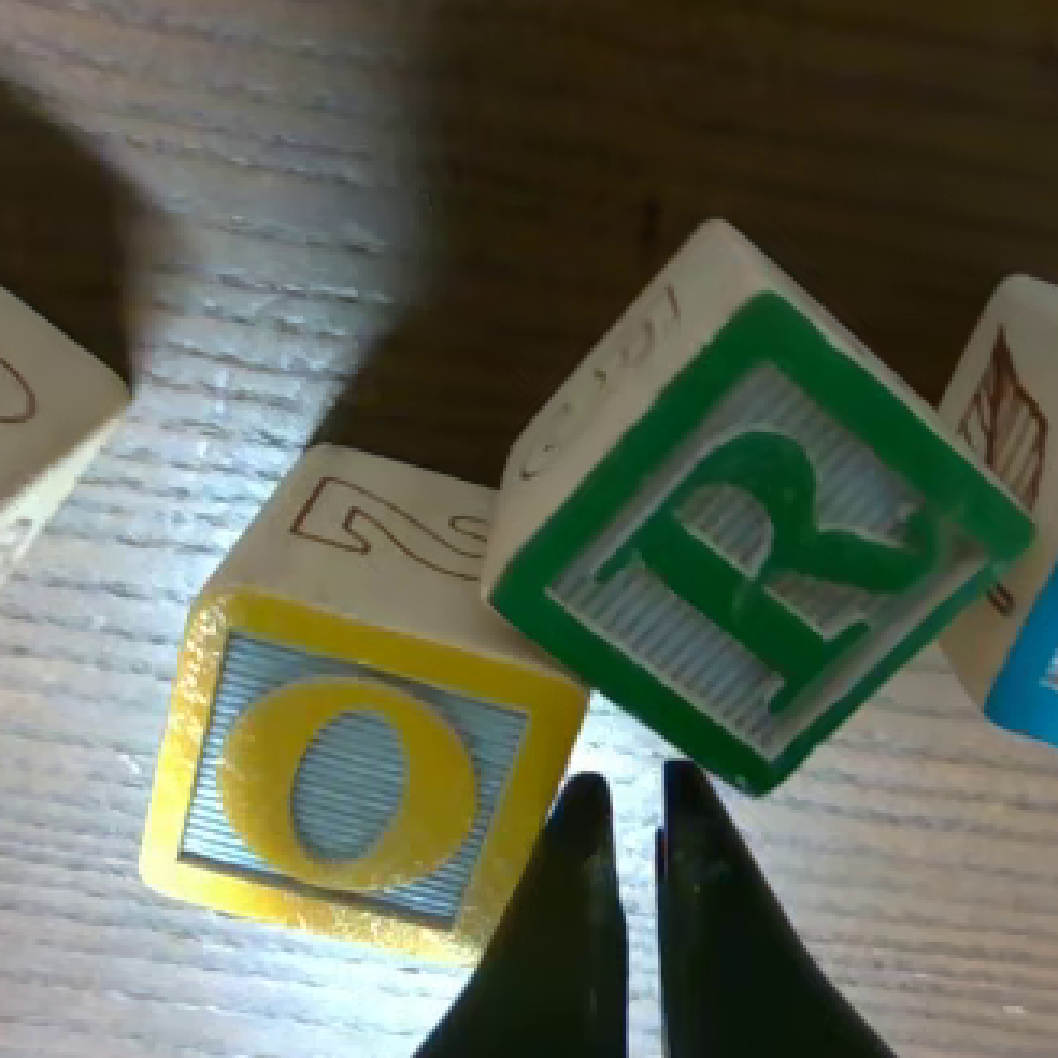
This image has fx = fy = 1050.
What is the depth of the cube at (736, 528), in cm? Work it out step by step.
Real span ≈ 3.0 cm
Opposite edges: (597, 685), (882, 365)
Span in pixels = √((882 - 597)² + (685 - 365)²) = 429 px
Depth = focal length × real span / span in pixels = 1050 × 3.0 / 429 = 7.3 cm
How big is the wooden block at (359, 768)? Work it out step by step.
Real span ≈ 4.1 cm
Opposite edges: (316, 934), (437, 476)
Span in pixels = √((437 - 316)² + (934 - 476)²) = 474 px
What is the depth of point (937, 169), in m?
0.09
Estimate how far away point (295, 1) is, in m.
0.09
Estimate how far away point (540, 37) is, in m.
0.09
